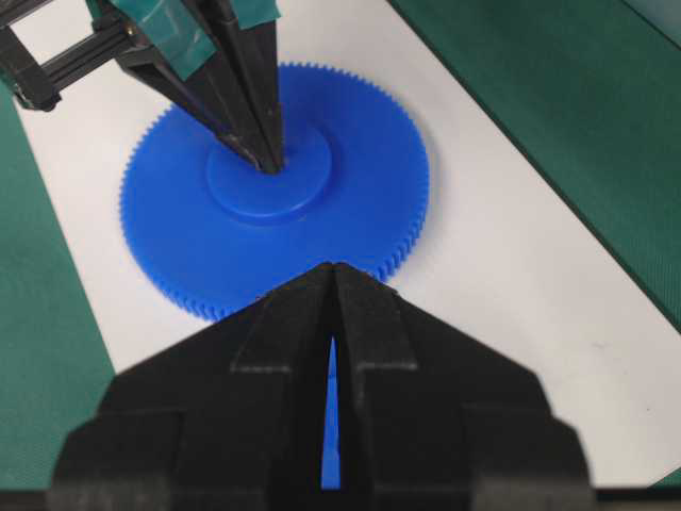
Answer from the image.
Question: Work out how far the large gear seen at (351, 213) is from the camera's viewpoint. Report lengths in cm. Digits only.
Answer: 31.7

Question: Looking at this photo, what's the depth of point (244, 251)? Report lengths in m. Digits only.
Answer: 0.311

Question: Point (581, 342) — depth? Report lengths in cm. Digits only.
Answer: 30.2

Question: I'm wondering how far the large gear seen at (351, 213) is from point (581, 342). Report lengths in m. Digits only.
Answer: 0.116

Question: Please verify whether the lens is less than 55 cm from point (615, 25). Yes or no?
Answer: Yes

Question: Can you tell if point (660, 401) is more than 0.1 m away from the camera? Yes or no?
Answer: Yes

